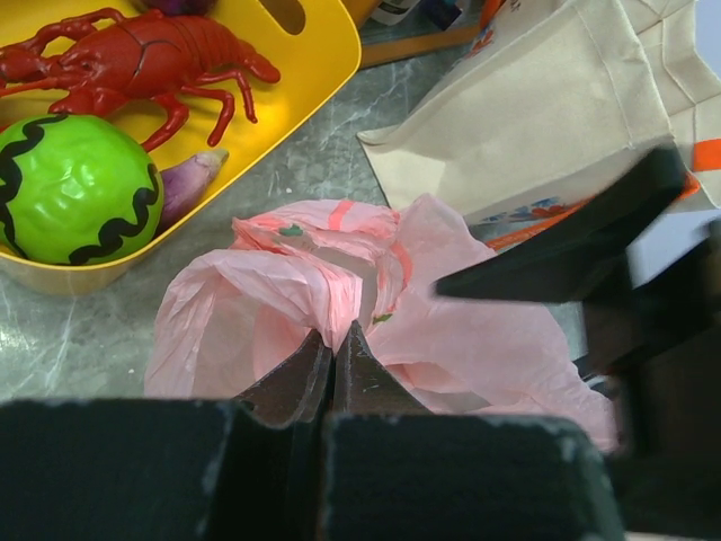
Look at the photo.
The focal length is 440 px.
<question>Tell me how far into the scene the purple vegetable at x=186, y=186 sits, measured from the camera.
1. 20.6 cm
2. 32.9 cm</question>
<answer>2.</answer>
<question>I'd like to know which is nearer the camera: the red lobster at x=147, y=56 or the green ball at x=73, y=186.
1. the red lobster
2. the green ball</question>
<answer>2.</answer>
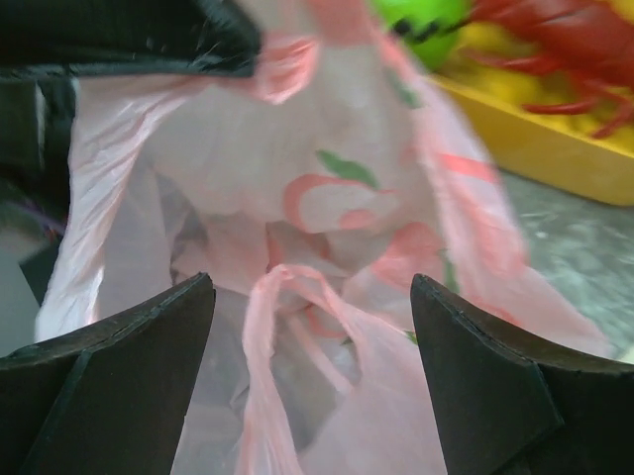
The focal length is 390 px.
<question>Tell me how far into the scene point x=428, y=281 sits, measured from the camera.
1. 9.0 cm
2. 13.3 cm
3. 6.0 cm
4. 19.8 cm</question>
<answer>2.</answer>
<question>I'd like to know which is nearer the camera: point x=177, y=376 or point x=538, y=390.
1. point x=538, y=390
2. point x=177, y=376</question>
<answer>1.</answer>
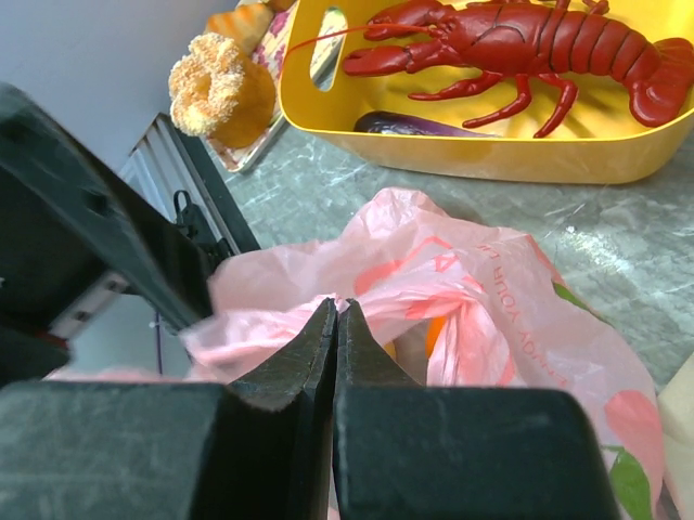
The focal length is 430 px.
<question>Tell me how far into the scene point x=329, y=382 sits, measured from the camera.
1. 17.8 cm
2. 8.6 cm</question>
<answer>2.</answer>
<question>I'd like to know which is nearer the camera: the red lobster at x=521, y=49 or point x=352, y=341.
1. the red lobster at x=521, y=49
2. point x=352, y=341</question>
<answer>2.</answer>
